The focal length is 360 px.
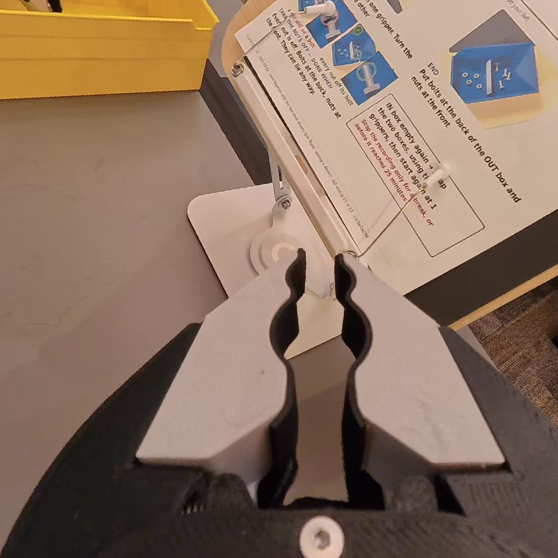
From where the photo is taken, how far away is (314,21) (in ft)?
1.018

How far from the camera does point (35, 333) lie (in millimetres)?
345

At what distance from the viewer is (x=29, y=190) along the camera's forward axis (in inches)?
16.28

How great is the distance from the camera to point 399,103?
0.879 feet

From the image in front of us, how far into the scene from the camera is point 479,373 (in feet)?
0.249

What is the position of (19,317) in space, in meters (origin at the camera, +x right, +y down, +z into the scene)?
(-0.224, 0.036, 0.349)

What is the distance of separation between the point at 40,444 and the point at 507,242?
0.377 metres

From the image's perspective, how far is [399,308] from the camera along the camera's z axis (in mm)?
99

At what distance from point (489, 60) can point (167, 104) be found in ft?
1.378

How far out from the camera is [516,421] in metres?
0.065

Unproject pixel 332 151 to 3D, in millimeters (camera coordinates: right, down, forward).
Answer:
(44, -98, 282)

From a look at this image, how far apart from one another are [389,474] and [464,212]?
217 mm

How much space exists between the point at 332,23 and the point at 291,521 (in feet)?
1.160

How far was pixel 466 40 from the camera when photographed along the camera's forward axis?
25.1 cm

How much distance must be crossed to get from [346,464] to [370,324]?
1.017 feet

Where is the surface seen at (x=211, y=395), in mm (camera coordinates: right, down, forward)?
(-13, 25, 77)

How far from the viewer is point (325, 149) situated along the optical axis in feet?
0.932

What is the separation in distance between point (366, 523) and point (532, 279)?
0.224m
